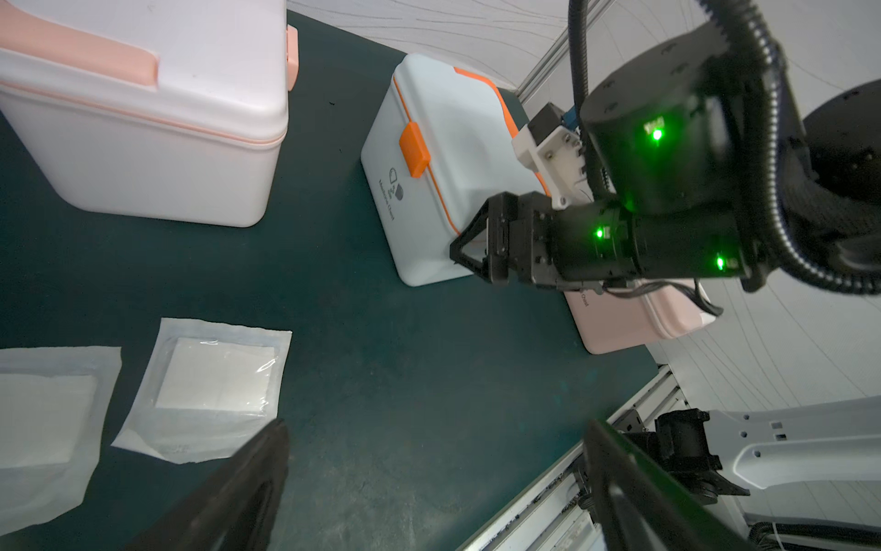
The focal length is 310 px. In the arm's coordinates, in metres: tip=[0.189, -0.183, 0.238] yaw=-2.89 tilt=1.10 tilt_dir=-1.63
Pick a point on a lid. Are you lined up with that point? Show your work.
Lid: at (185, 64)
Where the gripper would land if it went straight down: (298, 458)
Error right in the picture ≈ -0.132 m
Error up in the picture ≈ 0.185 m
Picture right, in the arm's axes = (cos(yaw), sin(yaw)) = (cos(-2.89), sin(-2.89)) = (-0.969, -0.249)
Picture up, in the arm's axes = (-sin(yaw), cos(yaw)) = (0.249, -0.969)
Move = error right × picture right + error up × picture up = -0.132 × (-0.969, -0.249) + 0.185 × (0.249, -0.969) = (0.174, -0.146) m
New position = tip + move = (0.189, -0.183) + (0.174, -0.146) = (0.363, -0.329) m
Length of the move = √(0.174² + (-0.146)²) = 0.227 m
Lined up (within 0.02 m)? 0.227 ≥ 0.02, so no
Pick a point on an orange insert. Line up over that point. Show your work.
Orange insert: at (411, 142)
Where the gripper would land if it went straight down: (298, 458)
Error right in the picture ≈ 0.030 m
Error up in the picture ≈ 0.257 m
Picture right, in the arm's axes = (cos(yaw), sin(yaw)) = (cos(-2.89), sin(-2.89)) = (-0.969, -0.249)
Picture up, in the arm's axes = (-sin(yaw), cos(yaw)) = (0.249, -0.969)
Move = error right × picture right + error up × picture up = 0.030 × (-0.969, -0.249) + 0.257 × (0.249, -0.969) = (0.035, -0.257) m
New position = tip + move = (0.189, -0.183) + (0.035, -0.257) = (0.224, -0.440) m
Length of the move = √(0.035² + (-0.257)²) = 0.259 m
Lined up to begin with (within 0.02 m)? 0.259 ≥ 0.02, so no
